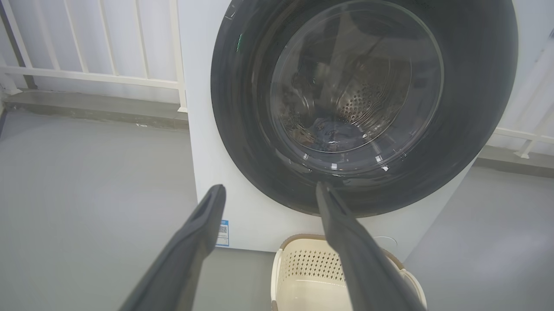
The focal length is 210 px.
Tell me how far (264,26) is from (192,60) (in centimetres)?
12.7

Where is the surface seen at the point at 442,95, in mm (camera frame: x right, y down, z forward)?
(270, -89, 334)

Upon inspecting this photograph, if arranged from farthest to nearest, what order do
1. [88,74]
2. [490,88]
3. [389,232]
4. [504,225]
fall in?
1. [88,74]
2. [504,225]
3. [389,232]
4. [490,88]

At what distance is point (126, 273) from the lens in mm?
493

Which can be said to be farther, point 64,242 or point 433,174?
point 64,242

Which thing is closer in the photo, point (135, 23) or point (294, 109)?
point (294, 109)

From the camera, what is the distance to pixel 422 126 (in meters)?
0.371

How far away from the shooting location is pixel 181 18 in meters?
0.302

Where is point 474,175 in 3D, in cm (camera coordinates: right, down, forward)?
(107.5, 13.6, 110.2)

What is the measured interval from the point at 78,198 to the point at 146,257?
379mm

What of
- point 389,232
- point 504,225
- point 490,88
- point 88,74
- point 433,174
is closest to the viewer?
point 490,88

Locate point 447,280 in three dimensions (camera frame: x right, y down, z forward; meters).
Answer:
(0.471, 0.360, 0.554)

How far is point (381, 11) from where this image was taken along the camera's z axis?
0.975ft

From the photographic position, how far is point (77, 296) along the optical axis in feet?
1.432

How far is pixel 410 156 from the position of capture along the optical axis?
15.20 inches

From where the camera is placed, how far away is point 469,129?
1.108 ft

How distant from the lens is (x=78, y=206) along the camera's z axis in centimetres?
65.0

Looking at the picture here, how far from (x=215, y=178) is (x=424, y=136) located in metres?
0.411

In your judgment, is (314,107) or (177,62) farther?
(177,62)

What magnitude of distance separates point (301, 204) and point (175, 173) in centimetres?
60.0

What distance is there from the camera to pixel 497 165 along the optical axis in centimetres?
116.8

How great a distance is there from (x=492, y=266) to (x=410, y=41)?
75.3cm
